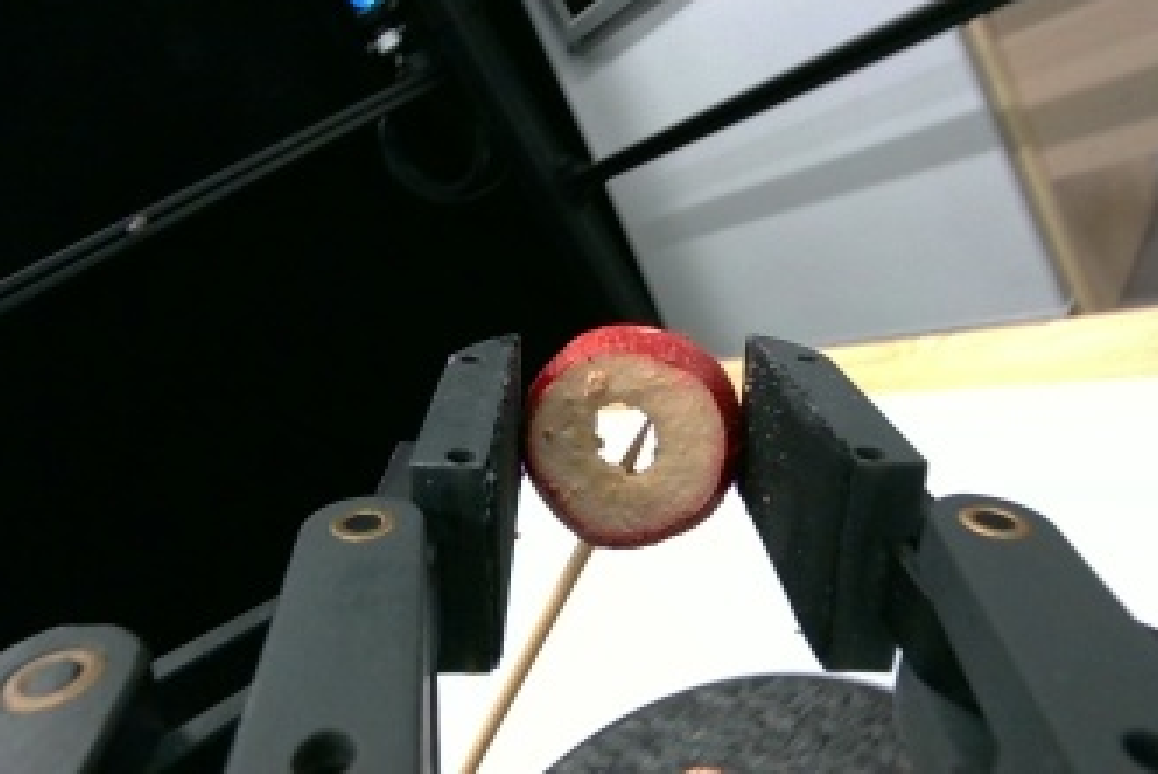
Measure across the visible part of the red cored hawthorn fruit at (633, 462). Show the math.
Actual size ≈ 3.1 cm
Endpoints: (633, 327), (633, 544)
Apparent size = 544 - 327 = 217 px
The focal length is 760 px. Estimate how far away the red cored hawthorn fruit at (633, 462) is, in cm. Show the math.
Depth = focal length · actual size / apparent size = 760 · 3.1 / 217 = 10.9 cm
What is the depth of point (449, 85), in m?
1.561
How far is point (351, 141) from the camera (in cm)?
147.4
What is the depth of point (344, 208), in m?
1.458
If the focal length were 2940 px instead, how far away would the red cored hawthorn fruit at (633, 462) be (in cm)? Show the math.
Depth = focal length · actual size / apparent size = 2940 · 3.1 / 217 = 42.0 cm
